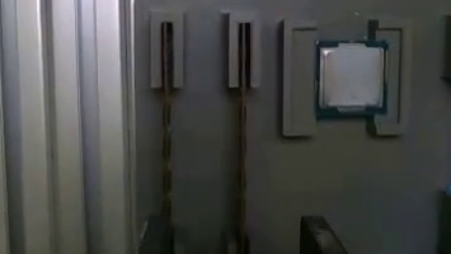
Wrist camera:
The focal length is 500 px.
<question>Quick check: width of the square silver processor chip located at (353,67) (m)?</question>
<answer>0.032 m.</answer>
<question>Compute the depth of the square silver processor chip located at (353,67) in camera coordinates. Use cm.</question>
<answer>24.5 cm.</answer>
